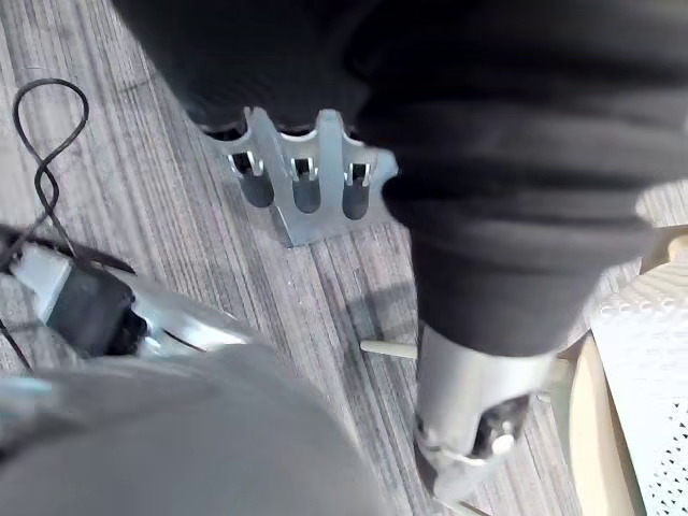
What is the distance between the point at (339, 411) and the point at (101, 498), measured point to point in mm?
Approximately 575 millimeters.
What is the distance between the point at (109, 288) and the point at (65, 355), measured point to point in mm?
Approximately 260 millimeters.
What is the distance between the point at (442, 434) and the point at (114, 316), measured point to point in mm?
Approximately 352 millimeters.
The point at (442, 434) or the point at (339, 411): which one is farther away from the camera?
The point at (339, 411).
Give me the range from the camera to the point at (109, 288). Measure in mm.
Approximately 324 millimeters.
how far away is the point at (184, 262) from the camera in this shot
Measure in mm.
Approximately 561 millimeters.
